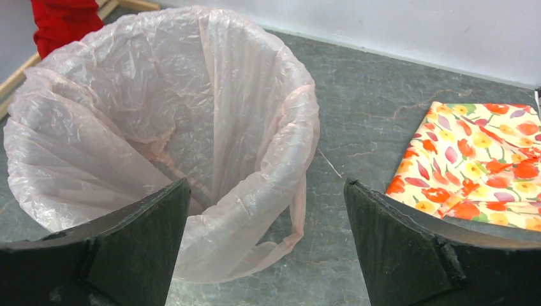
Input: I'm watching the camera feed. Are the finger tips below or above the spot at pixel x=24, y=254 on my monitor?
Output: above
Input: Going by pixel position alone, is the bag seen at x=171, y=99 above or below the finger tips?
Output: above
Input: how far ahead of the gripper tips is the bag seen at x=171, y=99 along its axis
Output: 20.3 centimetres
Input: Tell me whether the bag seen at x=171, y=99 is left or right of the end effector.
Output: left
